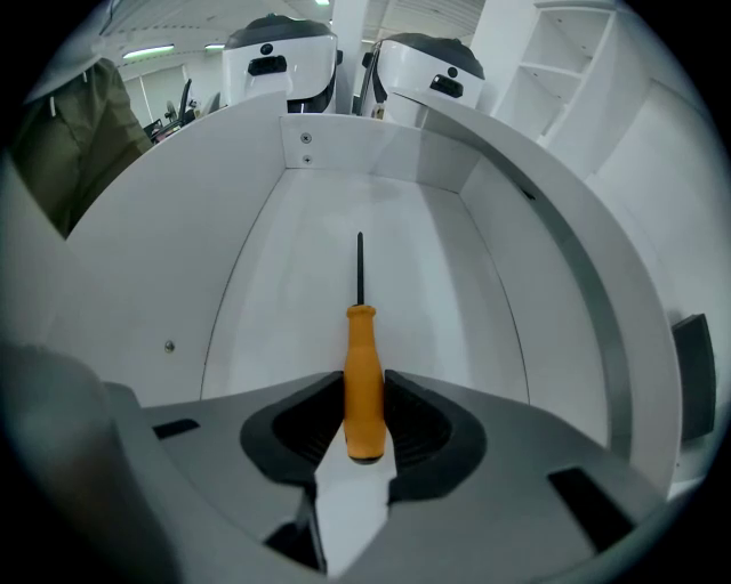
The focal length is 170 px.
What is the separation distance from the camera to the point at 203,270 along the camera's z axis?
3.80 inches

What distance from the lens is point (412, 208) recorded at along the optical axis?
0.679ft

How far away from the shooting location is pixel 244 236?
5.78 inches

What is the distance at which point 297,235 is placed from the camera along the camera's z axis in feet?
0.523

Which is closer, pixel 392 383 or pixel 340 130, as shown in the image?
pixel 392 383

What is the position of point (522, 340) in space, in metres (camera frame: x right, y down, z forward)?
(0.167, 0.054, 0.141)

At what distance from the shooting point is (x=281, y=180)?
20.0cm

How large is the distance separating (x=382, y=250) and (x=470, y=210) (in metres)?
0.181

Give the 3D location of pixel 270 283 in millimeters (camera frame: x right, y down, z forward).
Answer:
(-79, -5, 134)

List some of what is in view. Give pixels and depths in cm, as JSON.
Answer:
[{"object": "screwdriver", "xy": [361, 349], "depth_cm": 10.5}, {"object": "open drawer", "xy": [463, 284], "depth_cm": 16.4}]

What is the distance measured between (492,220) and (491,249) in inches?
1.51

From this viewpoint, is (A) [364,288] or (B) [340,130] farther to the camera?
(B) [340,130]

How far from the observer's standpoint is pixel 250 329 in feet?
0.378

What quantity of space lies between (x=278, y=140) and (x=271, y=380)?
27.0 cm

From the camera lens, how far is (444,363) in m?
0.126

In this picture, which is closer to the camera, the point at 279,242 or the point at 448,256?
the point at 279,242

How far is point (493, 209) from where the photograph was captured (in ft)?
0.602

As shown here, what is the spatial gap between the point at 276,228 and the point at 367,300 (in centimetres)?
11.8
